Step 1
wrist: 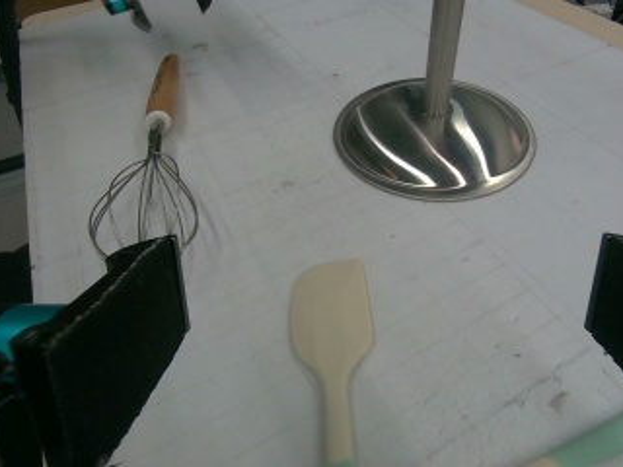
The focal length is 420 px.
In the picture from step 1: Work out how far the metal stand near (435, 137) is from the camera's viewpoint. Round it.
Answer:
approx. 30 cm
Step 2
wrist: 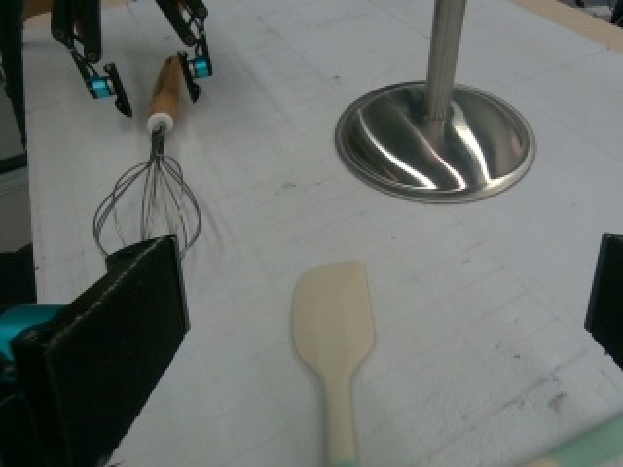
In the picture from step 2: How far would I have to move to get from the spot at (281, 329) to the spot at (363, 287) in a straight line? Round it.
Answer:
approx. 5 cm
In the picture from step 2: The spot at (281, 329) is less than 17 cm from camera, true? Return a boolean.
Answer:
false
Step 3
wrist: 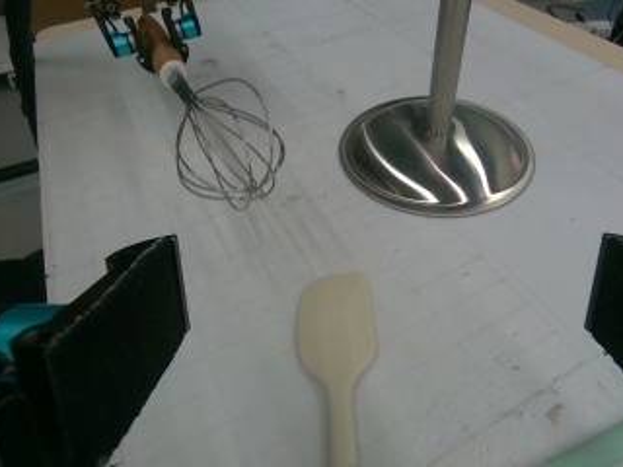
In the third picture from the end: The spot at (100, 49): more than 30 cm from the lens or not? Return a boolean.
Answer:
true
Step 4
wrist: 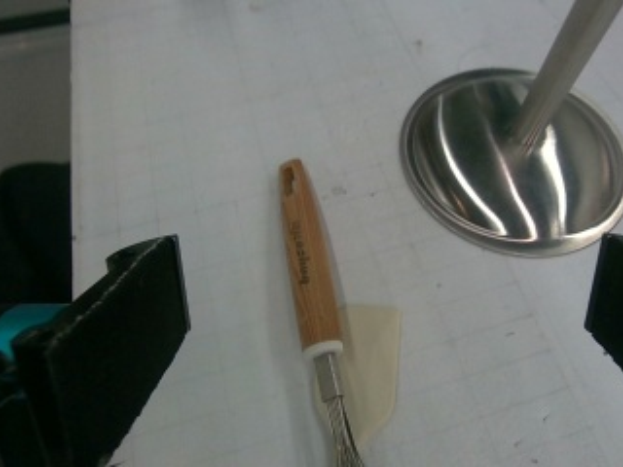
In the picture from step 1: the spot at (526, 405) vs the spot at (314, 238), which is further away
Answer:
the spot at (314, 238)
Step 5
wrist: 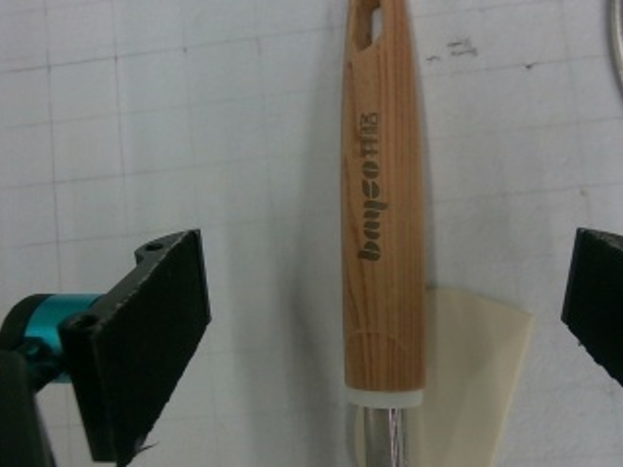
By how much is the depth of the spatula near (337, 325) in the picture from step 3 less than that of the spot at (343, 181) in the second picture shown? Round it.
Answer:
6 cm
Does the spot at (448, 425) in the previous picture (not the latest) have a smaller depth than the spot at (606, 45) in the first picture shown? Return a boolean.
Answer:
true
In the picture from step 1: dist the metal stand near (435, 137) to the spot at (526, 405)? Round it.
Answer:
approx. 19 cm
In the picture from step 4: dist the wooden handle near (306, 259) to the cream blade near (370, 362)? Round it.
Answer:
approx. 6 cm
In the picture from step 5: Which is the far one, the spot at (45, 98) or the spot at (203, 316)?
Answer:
the spot at (45, 98)
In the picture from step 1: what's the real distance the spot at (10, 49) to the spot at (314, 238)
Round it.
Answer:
approx. 42 cm
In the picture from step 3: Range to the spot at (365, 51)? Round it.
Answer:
approx. 44 cm
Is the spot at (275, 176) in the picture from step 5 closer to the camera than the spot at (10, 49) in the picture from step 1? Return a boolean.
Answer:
true
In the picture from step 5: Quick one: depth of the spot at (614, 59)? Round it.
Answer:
approx. 12 cm
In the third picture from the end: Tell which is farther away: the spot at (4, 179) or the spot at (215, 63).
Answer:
the spot at (4, 179)
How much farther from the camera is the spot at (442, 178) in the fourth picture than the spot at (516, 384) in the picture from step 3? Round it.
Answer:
6 cm
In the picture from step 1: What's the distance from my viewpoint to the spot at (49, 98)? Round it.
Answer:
approx. 40 cm
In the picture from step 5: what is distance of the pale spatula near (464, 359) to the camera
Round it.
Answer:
approx. 12 cm
